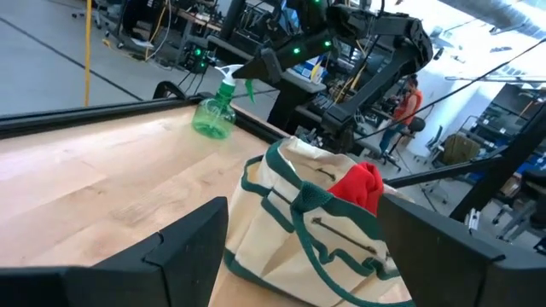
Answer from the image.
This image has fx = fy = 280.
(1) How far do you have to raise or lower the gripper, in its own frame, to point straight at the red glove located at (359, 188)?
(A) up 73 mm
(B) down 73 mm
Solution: (B)
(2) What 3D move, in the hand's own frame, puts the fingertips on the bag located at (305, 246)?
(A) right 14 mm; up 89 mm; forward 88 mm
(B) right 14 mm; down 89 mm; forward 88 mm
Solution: (B)
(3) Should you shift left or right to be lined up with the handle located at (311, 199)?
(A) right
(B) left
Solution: (A)
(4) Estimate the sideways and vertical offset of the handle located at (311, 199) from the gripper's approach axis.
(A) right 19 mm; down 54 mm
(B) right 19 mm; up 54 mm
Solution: (A)
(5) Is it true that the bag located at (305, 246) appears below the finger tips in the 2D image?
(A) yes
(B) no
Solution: (A)
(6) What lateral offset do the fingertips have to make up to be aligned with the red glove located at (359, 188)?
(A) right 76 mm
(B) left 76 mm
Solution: (A)
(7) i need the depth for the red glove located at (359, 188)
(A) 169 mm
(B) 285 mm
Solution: (B)
